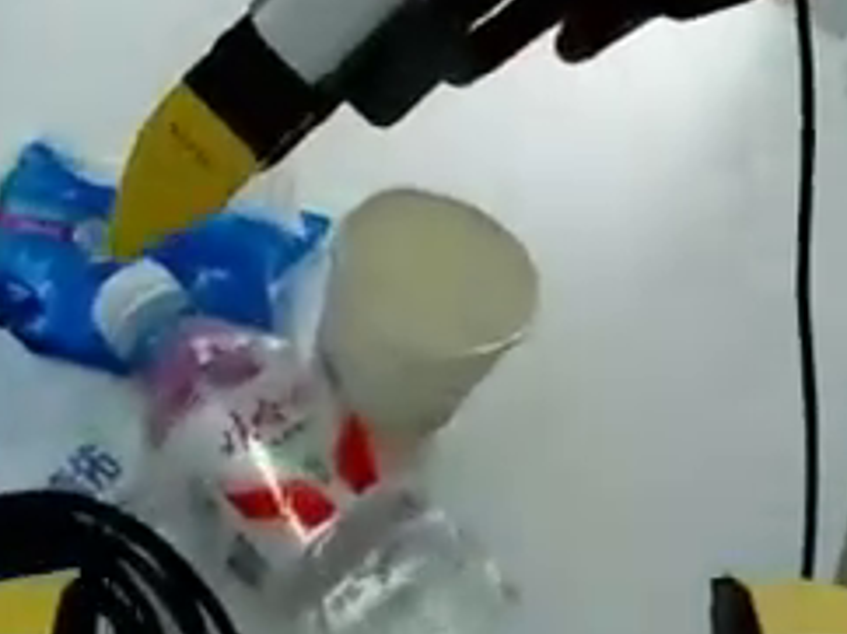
<question>Need depth of the blue packet from the camera.</question>
<answer>about 0.250 m</answer>
<question>Need depth of the paper cup from the camera.</question>
<answer>about 0.229 m</answer>
<question>Need depth of the white cap near (141, 299) from the camera.</question>
<answer>about 0.239 m</answer>
<question>Do you know how wide the paper cup is?</question>
<answer>about 0.062 m</answer>
